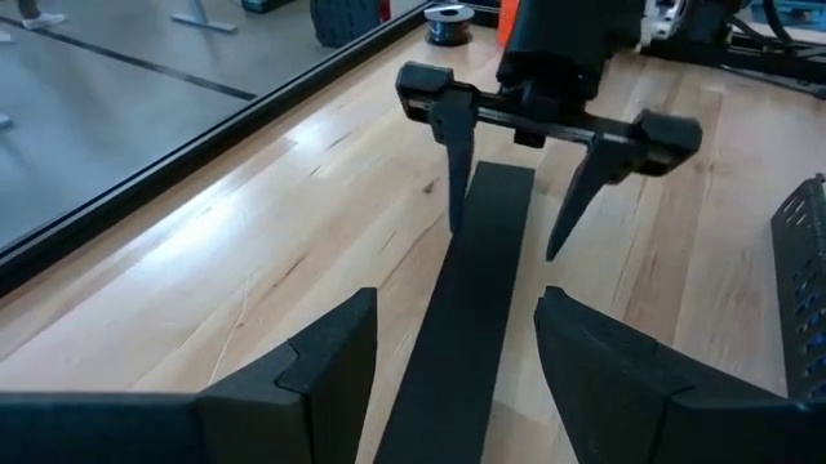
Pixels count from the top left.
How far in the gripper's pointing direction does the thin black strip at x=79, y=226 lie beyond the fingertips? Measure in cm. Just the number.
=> 21.2
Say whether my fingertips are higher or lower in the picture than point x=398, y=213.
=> lower
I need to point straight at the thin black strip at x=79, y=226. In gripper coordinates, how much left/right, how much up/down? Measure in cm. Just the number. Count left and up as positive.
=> [27.6, -4.9]
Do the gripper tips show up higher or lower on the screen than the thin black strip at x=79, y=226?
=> lower
